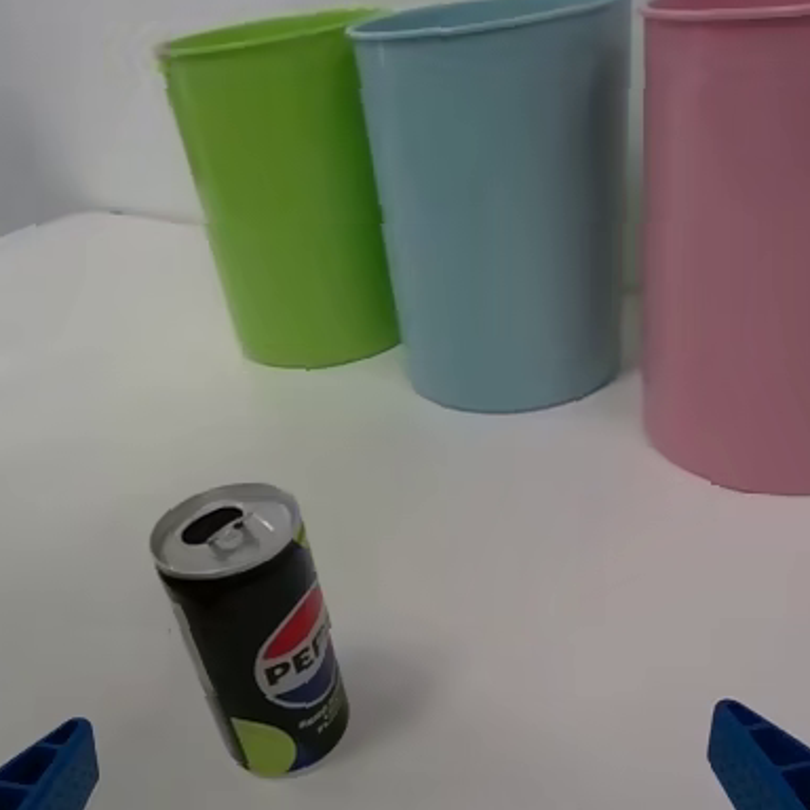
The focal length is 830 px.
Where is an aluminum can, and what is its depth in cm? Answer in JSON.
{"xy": [254, 631], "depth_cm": 27.9}
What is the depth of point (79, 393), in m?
0.647
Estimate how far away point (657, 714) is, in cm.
32.1
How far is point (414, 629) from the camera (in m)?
0.379
